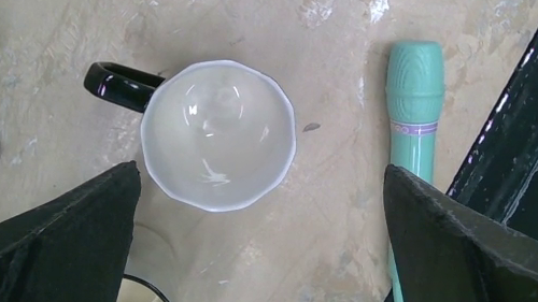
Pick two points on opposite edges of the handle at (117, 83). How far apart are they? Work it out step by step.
Physical size ≈ 3.6 cm
Edges: (87, 74), (151, 95)
Apparent size = sqrt((151 - 87)^2 + (95 - 74)^2) = 67 px
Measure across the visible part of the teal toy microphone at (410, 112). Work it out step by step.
Physical size ≈ 3.8 cm
Edges: (388, 112), (440, 112)
Apparent size = 440 - 388 = 52 px
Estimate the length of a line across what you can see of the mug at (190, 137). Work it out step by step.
Physical size ≈ 7.4 cm
Edges: (189, 67), (191, 205)
Apparent size = sqrt((191 - 189)^2 + (205 - 67)^2) = 138 px
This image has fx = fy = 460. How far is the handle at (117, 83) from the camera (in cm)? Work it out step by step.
Distance from the camera = focal length * physical size / apparent size = 460 * 3.6 / 67 = 24.7 cm
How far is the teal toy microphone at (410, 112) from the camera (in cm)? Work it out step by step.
Distance from the camera = focal length * physical size / apparent size = 460 * 3.8 / 52 = 33.6 cm
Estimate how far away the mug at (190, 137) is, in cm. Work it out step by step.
Distance from the camera = focal length * physical size / apparent size = 460 * 7.4 / 138 = 24.7 cm
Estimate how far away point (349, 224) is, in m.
0.40
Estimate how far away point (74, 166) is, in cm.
34.2
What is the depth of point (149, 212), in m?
0.36
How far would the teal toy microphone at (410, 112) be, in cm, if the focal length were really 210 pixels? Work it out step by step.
Distance from the camera = focal length * physical size / apparent size = 210 * 3.8 / 52 = 15.3 cm
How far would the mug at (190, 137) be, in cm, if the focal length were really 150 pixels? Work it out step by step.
Distance from the camera = focal length * physical size / apparent size = 150 * 7.4 / 138 = 8.0 cm
